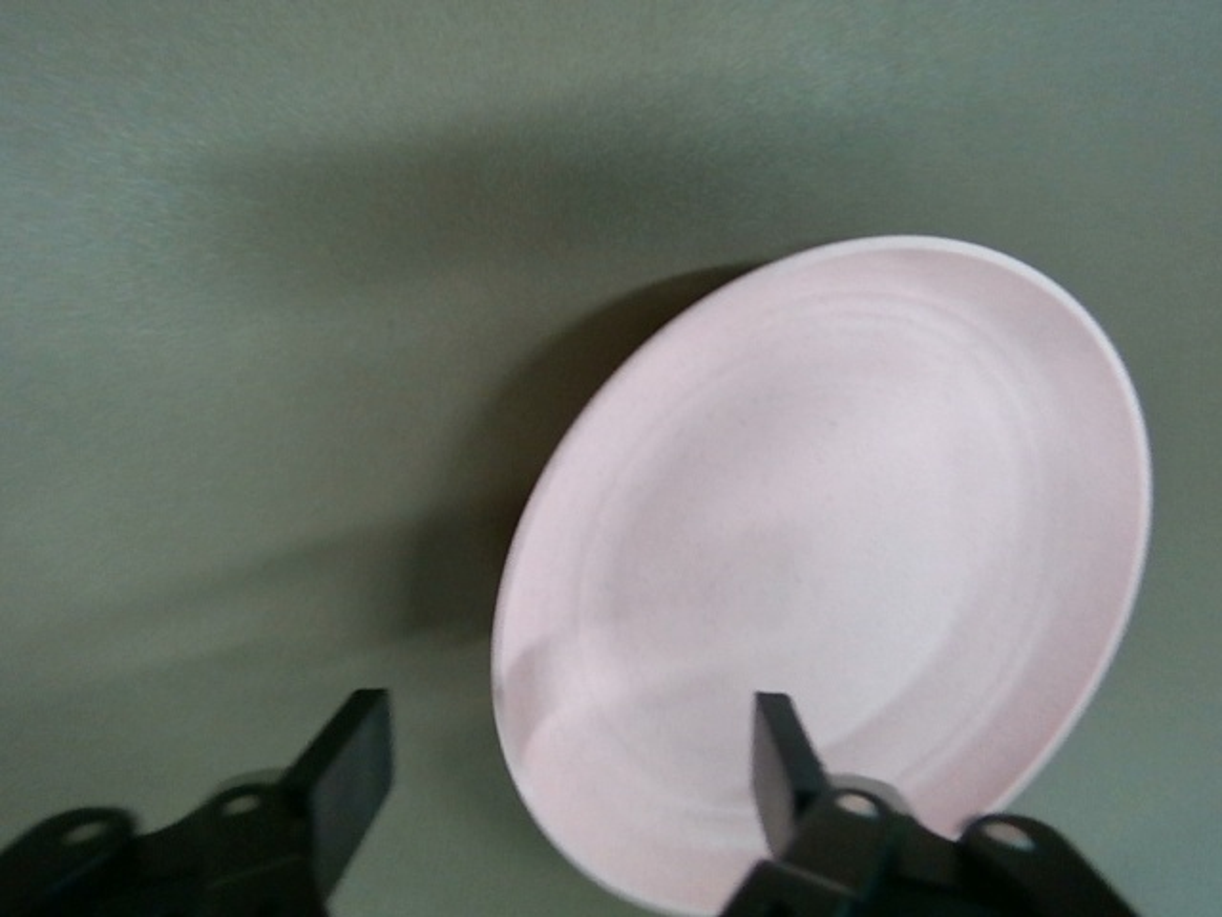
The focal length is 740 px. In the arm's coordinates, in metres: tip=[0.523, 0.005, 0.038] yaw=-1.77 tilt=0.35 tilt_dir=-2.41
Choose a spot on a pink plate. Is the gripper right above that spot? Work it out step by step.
Pink plate: at (860, 491)
Going straight down, the gripper lands at: (545, 678)
Offset right in the picture ≈ 0.097 m
Offset up in the picture ≈ 0.036 m
Picture right, in the arm's axes = (cos(yaw), sin(yaw)) = (cos(-1.77), sin(-1.77)) = (-0.198, -0.980)
Picture up, in the arm's axes = (-sin(yaw), cos(yaw)) = (0.980, -0.198)
Move = offset right × picture right + offset up × picture up = 0.097 × (-0.198, -0.980) + 0.036 × (0.980, -0.198) = (0.016, -0.102) m
Target = tip + move = (0.523, 0.005) + (0.016, -0.102) = (0.539, -0.097) m
Length of the move = √(0.016² + (-0.102)²) = 0.103 m
Lined up (within 0.02 m)? 0.103 ≥ 0.02, so no
